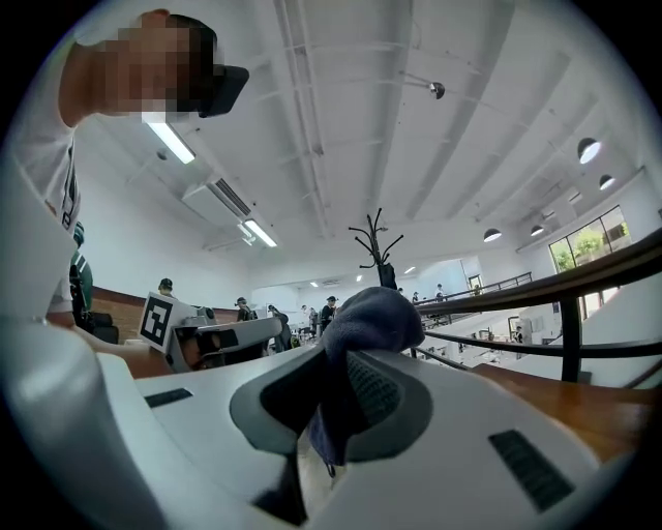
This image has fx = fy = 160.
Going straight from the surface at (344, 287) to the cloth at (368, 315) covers five hundred seventy-nine centimetres.
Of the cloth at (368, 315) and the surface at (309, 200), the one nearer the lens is the cloth at (368, 315).
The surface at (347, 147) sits two hundred eighty centimetres from the camera.
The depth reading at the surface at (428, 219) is five hundred centimetres.
